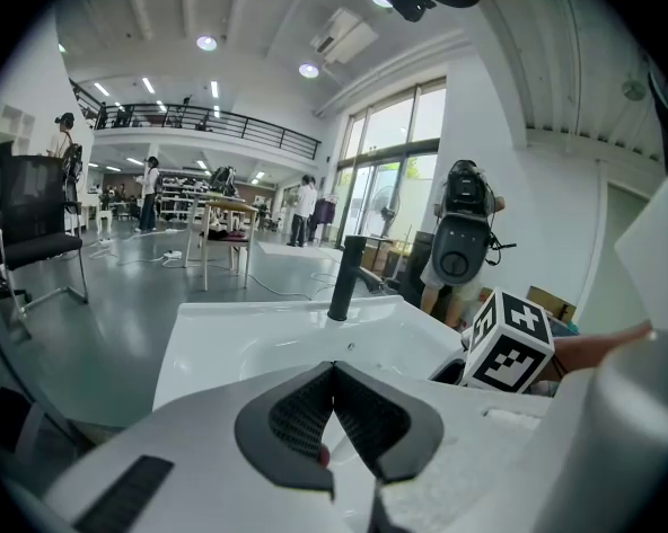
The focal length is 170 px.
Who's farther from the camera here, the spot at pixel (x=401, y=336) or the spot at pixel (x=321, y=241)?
the spot at pixel (x=321, y=241)
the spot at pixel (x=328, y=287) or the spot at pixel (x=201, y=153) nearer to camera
the spot at pixel (x=328, y=287)
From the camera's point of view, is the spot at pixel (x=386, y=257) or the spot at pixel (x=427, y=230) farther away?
the spot at pixel (x=386, y=257)
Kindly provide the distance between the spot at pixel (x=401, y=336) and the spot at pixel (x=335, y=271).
7.4 feet
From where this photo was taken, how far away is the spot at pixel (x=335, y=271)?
8.7 feet
